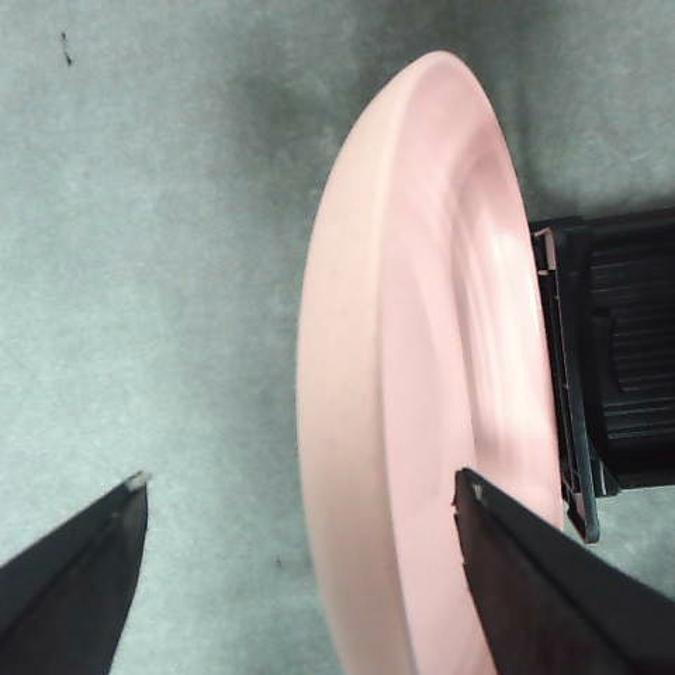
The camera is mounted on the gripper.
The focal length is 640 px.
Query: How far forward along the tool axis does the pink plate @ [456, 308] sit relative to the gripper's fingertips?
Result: Close to 116 mm.
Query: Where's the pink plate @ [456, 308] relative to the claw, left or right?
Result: Should be right.
